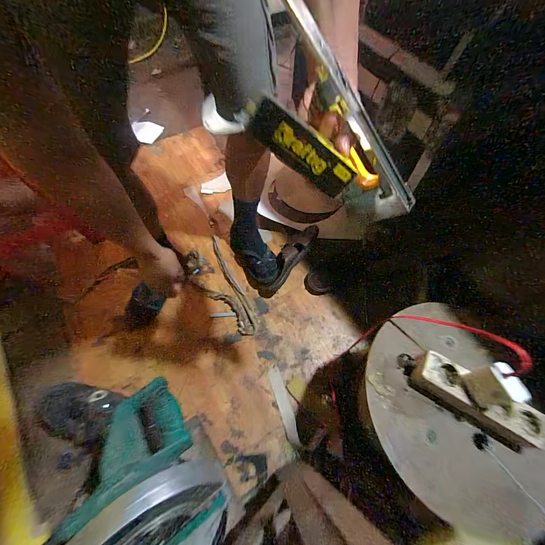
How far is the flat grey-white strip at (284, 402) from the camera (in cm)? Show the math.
Opposite edges: (272, 367), (298, 447)
Real size ≈ 21.9 cm
Apparent size = √((298 − 272)² + (447 − 367)²) = 84 px
Focal length ≈ 270 px
Distance = focal length × real size ÷ apparent size = 270 × 21.9 ÷ 84 = 70.4 cm
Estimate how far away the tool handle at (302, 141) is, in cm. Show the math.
Opposite edges: (254, 111), (349, 183)
Real size ≈ 12.0 cm
Apparent size = √((349 − 254)² + (183 − 111)²) = 119 px
Distance = focal length × real size ÷ apparent size = 270 × 12.0 ÷ 119 = 27.2 cm
